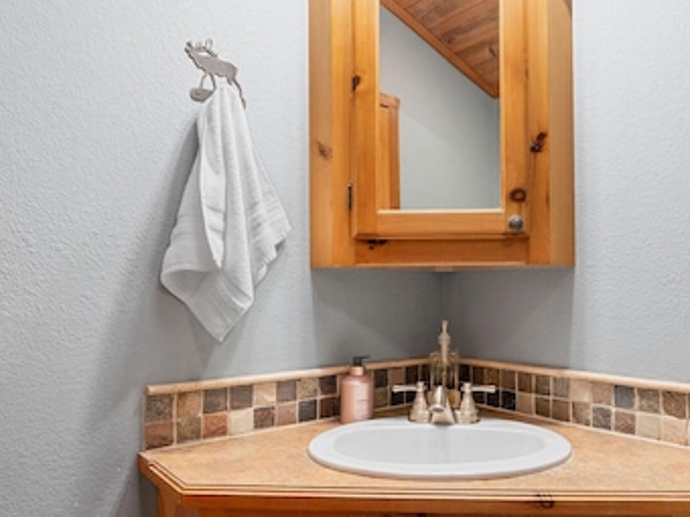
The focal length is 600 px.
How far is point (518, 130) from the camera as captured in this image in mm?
1151

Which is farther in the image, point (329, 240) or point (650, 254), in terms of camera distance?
point (329, 240)

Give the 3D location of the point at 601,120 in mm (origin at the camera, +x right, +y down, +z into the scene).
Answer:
(518, -276, 1151)

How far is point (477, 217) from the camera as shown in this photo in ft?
3.82

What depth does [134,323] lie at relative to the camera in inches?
44.7

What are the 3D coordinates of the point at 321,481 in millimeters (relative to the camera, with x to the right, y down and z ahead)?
(-30, 335, 893)

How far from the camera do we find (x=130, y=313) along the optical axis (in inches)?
44.6

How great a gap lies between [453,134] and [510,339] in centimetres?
48

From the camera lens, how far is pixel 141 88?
116 cm

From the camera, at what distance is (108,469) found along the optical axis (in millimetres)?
1093

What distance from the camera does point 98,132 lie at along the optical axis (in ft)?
3.67

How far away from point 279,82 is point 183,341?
0.57m

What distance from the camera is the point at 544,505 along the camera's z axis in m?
0.78

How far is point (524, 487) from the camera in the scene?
0.82 meters

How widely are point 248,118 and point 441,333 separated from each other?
62 centimetres

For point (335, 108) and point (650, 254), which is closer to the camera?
point (650, 254)

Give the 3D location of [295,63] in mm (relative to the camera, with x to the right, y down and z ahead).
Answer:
(-96, -413, 1317)

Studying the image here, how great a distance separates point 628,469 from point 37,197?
1052mm

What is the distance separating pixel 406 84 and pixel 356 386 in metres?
0.64

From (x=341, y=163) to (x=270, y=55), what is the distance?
273mm
